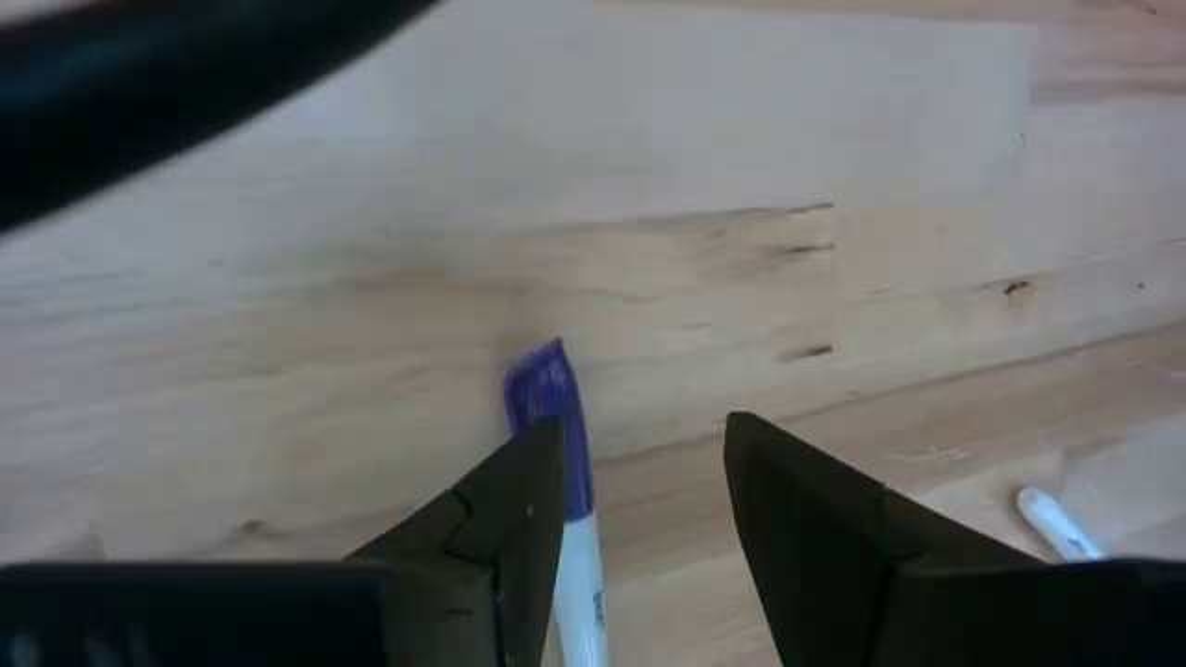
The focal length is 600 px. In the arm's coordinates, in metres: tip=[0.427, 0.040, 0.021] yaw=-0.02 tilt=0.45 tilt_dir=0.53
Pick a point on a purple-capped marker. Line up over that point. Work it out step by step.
Purple-capped marker: pixel (553, 401)
Spot straight below the gripper: (593, 409)
Gap right in the image ≈ -0.011 m
Gap up in the image ≈ 0.005 m
Image right, in the arm's axes = (cos(yaw), sin(yaw)) = (cos(-0.02), sin(-0.02)) = (1.000, -0.020)
Image up, in the arm's axes = (-sin(yaw), cos(yaw)) = (0.020, 1.000)
Move = gap right × image right + gap up × image up = -0.011 × (1.000, -0.020) + 0.005 × (0.020, 1.000) = (-0.011, 0.005) m
Goal = tip + move = (0.427, 0.040) + (-0.011, 0.005) = (0.416, 0.045) m
Length of the move = √((-0.011)² + 0.005²) = 0.012 m
Lined up to begin with (within 0.02 m)? 0.012 < 0.02, so yes
